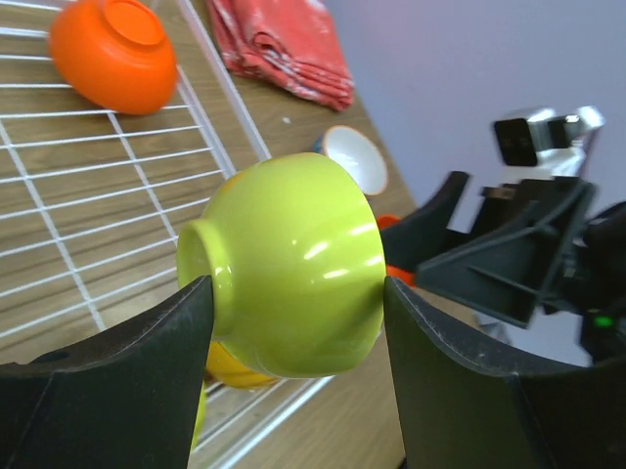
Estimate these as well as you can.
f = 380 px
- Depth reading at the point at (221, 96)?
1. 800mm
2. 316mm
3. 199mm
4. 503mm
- 4
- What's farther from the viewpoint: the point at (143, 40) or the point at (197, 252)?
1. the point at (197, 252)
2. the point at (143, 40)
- 2
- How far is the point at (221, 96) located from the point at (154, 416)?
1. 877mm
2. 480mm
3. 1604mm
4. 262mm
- 2
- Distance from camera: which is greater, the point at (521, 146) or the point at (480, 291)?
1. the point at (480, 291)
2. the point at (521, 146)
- 2
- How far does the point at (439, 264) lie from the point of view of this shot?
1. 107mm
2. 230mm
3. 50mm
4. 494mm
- 2
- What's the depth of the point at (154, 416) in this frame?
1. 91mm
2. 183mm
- 1
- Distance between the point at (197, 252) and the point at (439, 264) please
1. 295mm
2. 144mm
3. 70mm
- 2
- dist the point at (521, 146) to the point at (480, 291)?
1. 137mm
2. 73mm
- 1
